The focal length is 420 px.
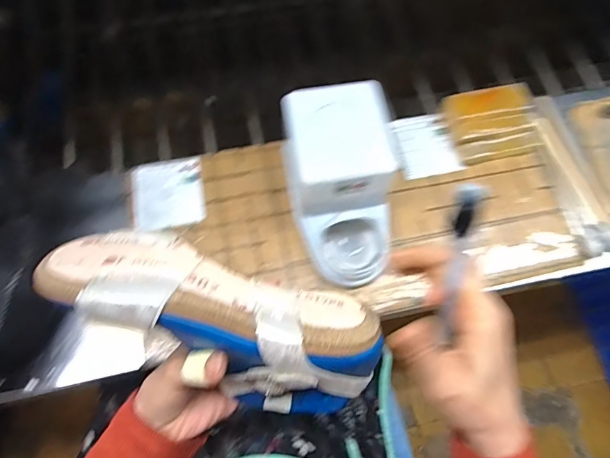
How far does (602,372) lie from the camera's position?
3.898ft

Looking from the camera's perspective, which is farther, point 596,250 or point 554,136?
point 554,136

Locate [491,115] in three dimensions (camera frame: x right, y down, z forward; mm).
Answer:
(230, -139, 519)

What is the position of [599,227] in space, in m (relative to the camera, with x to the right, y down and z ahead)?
(0.343, -0.002, 0.489)

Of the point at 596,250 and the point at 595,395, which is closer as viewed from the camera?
the point at 596,250

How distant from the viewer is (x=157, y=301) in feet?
0.82

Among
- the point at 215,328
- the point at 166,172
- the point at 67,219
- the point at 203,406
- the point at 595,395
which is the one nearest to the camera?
the point at 215,328

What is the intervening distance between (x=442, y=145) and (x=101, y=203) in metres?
0.42

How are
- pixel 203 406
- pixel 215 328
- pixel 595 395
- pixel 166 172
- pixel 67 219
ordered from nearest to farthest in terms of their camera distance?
pixel 215 328
pixel 203 406
pixel 67 219
pixel 166 172
pixel 595 395

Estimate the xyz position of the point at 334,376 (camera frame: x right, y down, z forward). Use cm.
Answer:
(2.0, 10.0, 28.5)

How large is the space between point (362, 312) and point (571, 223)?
35.4 cm

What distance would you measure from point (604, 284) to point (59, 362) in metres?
1.27

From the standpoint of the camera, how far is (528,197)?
49.9 cm

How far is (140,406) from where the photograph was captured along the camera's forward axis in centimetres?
31.3

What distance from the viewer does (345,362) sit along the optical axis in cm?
26.8

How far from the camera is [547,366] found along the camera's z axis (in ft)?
4.04

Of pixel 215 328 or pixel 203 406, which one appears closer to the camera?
pixel 215 328

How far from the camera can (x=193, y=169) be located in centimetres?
51.7

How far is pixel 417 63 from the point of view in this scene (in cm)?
126.8

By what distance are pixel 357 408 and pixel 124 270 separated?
330 mm

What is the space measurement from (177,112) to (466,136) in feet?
2.49

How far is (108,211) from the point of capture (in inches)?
20.14

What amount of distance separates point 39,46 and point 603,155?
827mm
